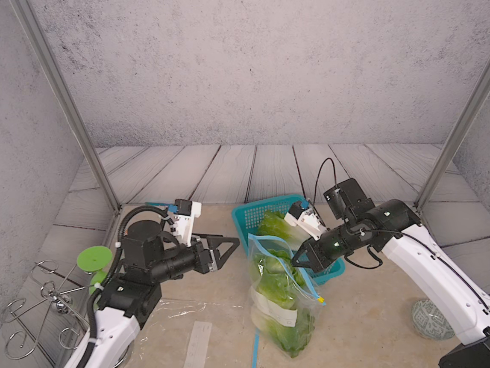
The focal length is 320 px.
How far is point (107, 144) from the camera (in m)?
1.076
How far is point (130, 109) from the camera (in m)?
0.984
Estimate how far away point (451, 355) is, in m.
0.469
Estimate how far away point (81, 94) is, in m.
0.944
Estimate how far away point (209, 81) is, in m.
0.925
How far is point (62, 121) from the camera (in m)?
0.953
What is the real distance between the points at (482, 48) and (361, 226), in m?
0.714
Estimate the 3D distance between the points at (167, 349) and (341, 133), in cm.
84.1
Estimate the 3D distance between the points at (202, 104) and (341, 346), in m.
0.807
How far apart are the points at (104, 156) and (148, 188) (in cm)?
18.5
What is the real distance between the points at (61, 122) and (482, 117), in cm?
123.3
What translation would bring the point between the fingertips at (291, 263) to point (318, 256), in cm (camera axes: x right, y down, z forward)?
4.0, -2.5, -9.6
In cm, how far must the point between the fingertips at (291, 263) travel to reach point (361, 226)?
23.5
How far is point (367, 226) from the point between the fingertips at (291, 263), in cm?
24.6
